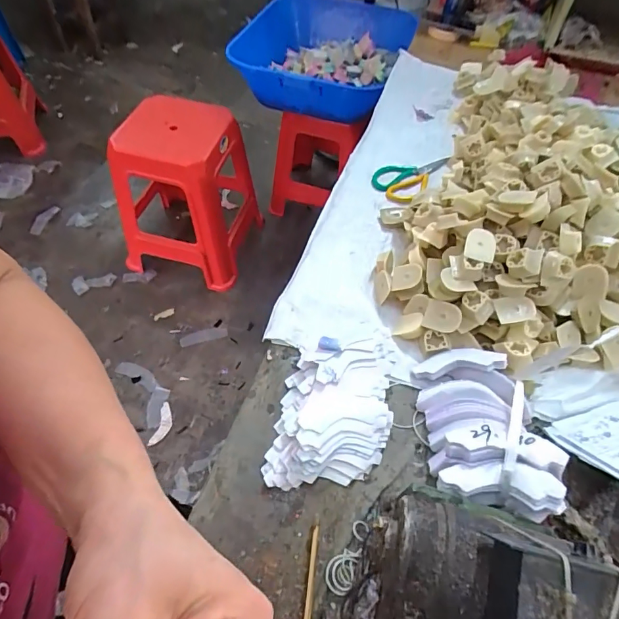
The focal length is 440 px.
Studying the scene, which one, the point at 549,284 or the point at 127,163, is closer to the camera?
the point at 549,284

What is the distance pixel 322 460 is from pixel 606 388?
42.0cm

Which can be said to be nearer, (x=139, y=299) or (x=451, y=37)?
(x=451, y=37)

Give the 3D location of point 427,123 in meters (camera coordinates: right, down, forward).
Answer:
(0.275, -0.432, 1.014)

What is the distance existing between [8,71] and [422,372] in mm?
2139

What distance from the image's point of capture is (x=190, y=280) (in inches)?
59.05

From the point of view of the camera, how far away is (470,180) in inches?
31.47

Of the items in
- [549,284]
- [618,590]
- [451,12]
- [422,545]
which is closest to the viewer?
[618,590]

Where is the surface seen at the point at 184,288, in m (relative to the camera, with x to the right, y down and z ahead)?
(-0.432, -0.072, 1.511)

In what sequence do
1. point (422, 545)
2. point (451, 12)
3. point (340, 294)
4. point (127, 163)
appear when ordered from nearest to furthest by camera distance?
point (422, 545) → point (340, 294) → point (127, 163) → point (451, 12)

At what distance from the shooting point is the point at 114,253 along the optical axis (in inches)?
67.53

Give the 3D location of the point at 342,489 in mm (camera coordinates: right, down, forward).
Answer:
(39, 215, 520)

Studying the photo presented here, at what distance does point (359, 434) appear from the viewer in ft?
1.771

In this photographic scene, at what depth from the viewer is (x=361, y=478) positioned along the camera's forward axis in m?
0.527

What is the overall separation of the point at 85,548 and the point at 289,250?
1.515m

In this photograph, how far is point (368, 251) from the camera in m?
0.748

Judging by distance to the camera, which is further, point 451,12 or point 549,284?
point 451,12

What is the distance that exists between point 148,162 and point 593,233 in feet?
3.475

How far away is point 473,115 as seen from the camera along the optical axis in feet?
3.154

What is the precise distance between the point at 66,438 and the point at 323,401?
36.6 cm

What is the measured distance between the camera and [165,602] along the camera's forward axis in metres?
0.160

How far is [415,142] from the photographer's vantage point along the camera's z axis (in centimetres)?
100.4

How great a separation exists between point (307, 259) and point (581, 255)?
0.415 metres
